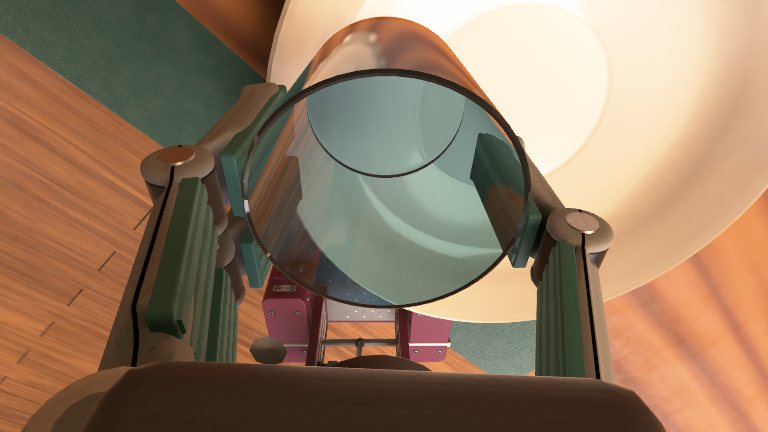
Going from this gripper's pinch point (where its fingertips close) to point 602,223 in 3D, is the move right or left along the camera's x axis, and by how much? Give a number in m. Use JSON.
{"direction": "right", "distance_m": 0.051}

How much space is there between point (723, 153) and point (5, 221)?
1915mm

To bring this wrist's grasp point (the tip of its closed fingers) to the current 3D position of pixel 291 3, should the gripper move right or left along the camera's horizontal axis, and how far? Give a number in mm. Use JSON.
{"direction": "left", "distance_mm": 34}

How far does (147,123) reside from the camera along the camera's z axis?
3.944ft

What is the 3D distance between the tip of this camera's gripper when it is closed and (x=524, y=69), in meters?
0.12

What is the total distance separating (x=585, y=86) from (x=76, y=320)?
6.962 ft

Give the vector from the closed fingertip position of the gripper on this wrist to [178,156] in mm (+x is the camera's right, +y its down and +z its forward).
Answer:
(-45, 1, -43)

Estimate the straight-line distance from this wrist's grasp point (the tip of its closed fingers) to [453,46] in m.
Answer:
0.11

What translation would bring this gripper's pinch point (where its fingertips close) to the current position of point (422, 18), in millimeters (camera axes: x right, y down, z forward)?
(17, -78, 60)

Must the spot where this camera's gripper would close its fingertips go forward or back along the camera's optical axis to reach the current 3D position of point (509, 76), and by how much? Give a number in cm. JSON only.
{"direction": "forward", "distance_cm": 8.1}

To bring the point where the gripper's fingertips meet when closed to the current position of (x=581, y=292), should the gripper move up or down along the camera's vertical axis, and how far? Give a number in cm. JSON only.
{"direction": "down", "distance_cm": 2.9}

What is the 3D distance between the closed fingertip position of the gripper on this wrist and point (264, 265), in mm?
47

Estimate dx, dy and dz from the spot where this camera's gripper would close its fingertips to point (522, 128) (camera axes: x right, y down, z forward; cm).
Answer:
(7.7, -3.5, 9.9)

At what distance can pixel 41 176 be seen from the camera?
132.0 cm

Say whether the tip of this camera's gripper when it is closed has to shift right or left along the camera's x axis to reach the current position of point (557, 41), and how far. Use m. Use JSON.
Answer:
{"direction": "right", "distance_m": 0.085}

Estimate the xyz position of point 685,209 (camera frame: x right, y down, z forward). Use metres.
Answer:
(0.166, -0.004, 0.226)

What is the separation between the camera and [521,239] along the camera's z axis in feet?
0.35

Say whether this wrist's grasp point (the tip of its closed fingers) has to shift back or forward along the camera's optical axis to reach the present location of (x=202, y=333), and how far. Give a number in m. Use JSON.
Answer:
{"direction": "back", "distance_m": 0.062}

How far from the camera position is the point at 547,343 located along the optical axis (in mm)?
80

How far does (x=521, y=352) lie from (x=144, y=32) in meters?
1.86
